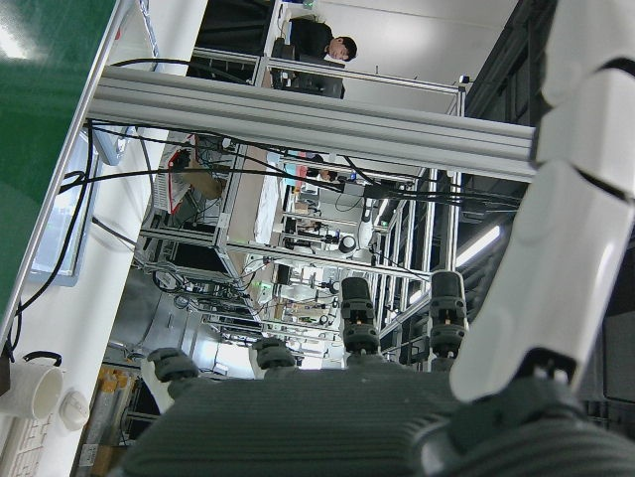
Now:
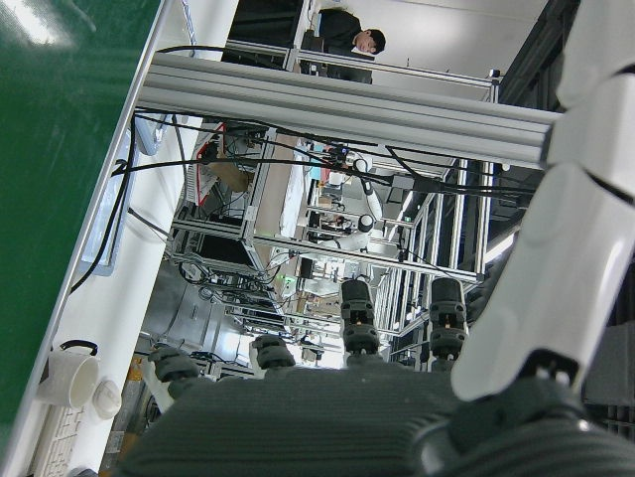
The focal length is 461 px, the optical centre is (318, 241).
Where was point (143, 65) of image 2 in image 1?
[93, 77]
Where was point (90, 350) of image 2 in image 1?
[54, 361]
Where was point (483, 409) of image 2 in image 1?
on the gripper
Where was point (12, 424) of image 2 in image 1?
out of view
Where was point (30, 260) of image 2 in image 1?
out of view
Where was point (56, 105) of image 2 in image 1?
out of view
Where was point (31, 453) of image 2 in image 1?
out of view
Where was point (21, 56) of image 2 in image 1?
out of view
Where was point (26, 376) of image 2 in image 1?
out of view
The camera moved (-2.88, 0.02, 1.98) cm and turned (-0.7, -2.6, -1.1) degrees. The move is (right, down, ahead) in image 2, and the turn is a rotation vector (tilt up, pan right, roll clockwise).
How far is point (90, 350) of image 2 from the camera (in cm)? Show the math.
Same point in image 1: (54, 361)
Lens distortion: small
Corrected for the turn = (54, 361) rotated by (0.7, 2.6, 1.1) degrees = (80, 347)
Disparity in x = 80 - 90 = -10 px
Pixels from centre = 80 - 318 = -238 px
Depth = (focal length * move right - pixels from centre * move ahead) / disparity = (461 * (-2.88) - (-238) * 1.98) / (-10) = (-1327.68 - (-471.24)) / (-10) = -856.44 / (-10) = 85.6 cm
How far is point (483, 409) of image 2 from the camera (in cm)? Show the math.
Same point in image 1: it moves with the camera, so can't triangulate
Estimated depth ~ 9.4 cm
